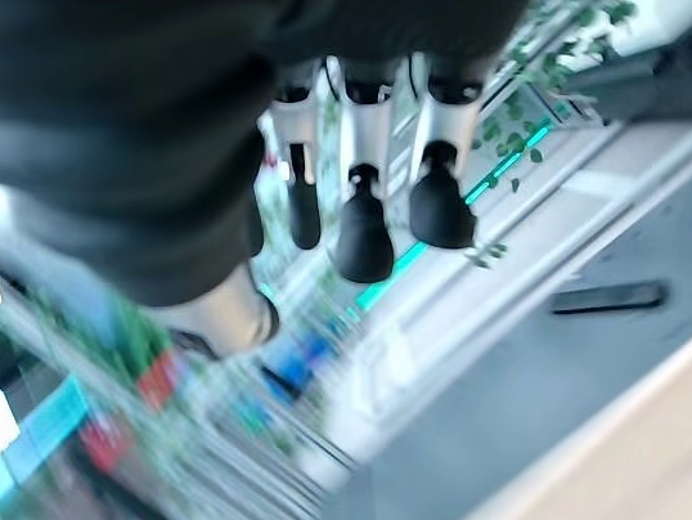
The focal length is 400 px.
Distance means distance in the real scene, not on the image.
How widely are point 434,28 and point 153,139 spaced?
0.162 feet

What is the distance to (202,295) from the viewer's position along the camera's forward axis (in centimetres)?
10.3

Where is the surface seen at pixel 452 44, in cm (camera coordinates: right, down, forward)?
(1.8, -3.8, 7.5)

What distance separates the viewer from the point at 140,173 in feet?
0.210

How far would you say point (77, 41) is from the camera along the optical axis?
0.168 feet

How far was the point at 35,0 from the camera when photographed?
4.4cm

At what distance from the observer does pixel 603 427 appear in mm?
267

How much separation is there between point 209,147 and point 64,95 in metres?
0.022

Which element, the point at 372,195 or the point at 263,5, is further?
the point at 372,195

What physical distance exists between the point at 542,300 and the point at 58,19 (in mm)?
777

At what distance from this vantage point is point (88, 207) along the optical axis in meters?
0.070

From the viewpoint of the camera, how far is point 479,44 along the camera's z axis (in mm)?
76

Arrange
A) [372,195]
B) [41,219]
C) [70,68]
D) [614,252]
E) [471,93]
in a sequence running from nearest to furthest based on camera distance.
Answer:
[70,68] < [41,219] < [471,93] < [372,195] < [614,252]

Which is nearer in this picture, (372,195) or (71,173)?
(71,173)

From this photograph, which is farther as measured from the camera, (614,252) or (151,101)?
(614,252)

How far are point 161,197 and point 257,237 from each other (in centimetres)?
8.2

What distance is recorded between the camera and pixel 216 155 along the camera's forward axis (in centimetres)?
7.1

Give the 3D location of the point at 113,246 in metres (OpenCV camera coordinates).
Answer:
(-0.047, -0.003, 0.078)

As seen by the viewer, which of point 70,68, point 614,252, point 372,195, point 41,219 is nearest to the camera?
point 70,68

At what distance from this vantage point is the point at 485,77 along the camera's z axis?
121 millimetres

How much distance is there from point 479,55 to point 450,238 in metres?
0.067

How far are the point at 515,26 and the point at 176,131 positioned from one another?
0.207ft

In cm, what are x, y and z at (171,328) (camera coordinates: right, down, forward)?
(-5.6, 2.2, 12.3)
